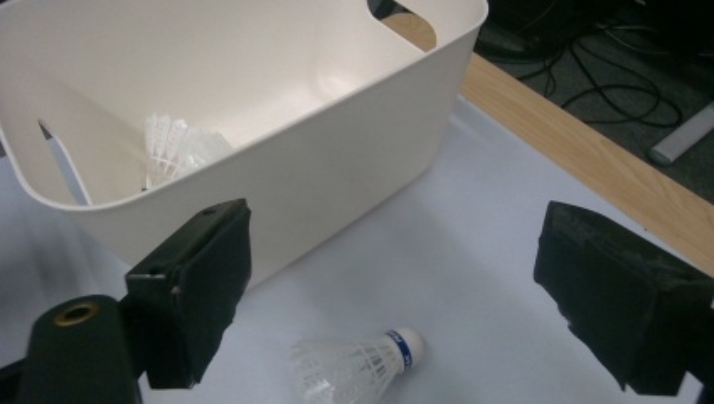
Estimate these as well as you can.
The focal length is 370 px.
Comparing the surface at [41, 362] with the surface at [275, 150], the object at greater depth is the surface at [275, 150].
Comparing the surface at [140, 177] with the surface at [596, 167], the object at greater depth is the surface at [596, 167].
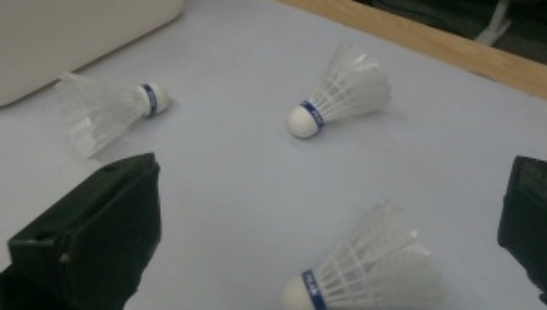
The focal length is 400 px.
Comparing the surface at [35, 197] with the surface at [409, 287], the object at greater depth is the surface at [35, 197].
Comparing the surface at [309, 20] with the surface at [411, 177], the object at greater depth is the surface at [309, 20].
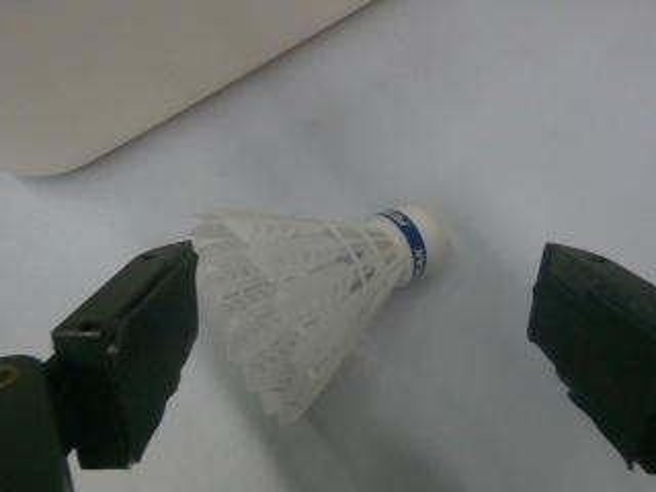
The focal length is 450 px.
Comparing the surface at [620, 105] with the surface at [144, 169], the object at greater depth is the surface at [620, 105].
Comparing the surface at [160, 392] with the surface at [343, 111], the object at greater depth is the surface at [343, 111].
